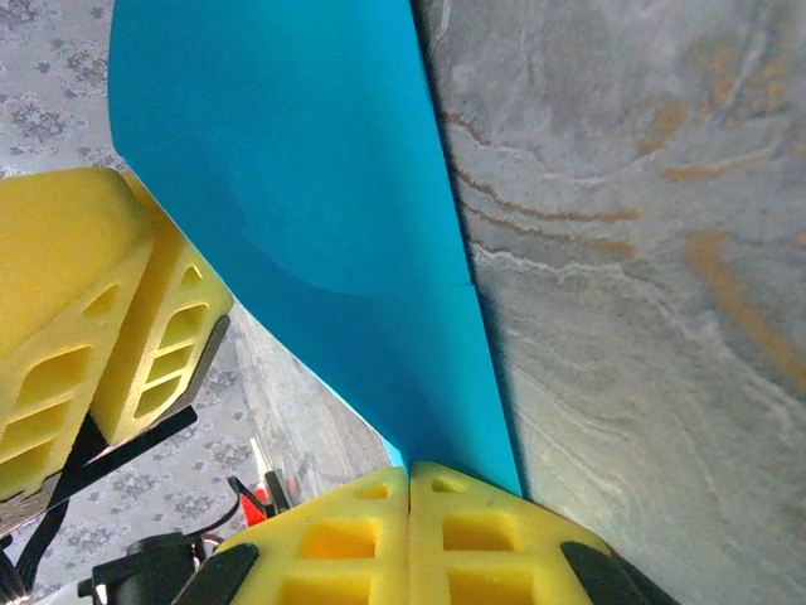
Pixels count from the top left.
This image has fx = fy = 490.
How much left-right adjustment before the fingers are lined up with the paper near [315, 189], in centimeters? Looks like 1.5 cm to the left.
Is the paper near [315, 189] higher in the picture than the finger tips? Yes.
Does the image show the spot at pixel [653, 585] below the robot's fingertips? Yes.
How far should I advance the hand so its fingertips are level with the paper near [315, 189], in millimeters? About 10 mm along the axis.
